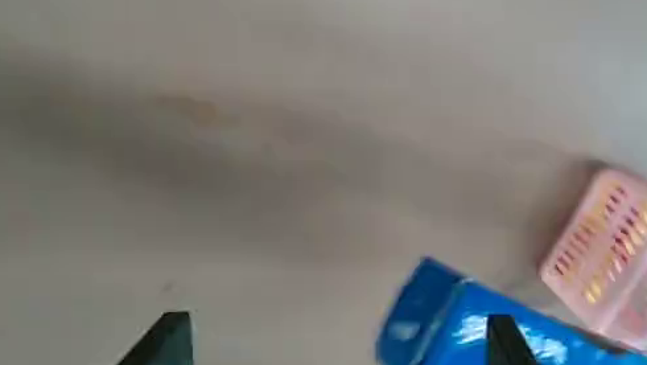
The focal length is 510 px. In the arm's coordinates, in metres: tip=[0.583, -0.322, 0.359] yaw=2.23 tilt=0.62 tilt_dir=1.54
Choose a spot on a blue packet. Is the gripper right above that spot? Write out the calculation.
Blue packet: pixel (429, 345)
Going straight down, the gripper lands at: (161, 37)
Gap right in the picture ≈ 0.038 m
Gap up in the picture ≈ -0.037 m
Picture right, in the arm's axes = (cos(yaw), sin(yaw)) = (cos(2.23), sin(2.23)) = (-0.612, 0.790)
Picture up, in the arm's axes = (-sin(yaw), cos(yaw)) = (-0.790, -0.612)
Move = gap right · picture right + gap up · picture up = 0.038 · (-0.612, 0.790) + (-0.037) · (-0.790, -0.612) = (0.006, 0.053) m
Goal = tip + move = (0.583, -0.322) + (0.006, 0.053) = (0.589, -0.269) m
Length of the move = √(0.006² + 0.053²) = 0.053 m
Lined up (within 0.02 m)? 0.053 ≥ 0.02, so no
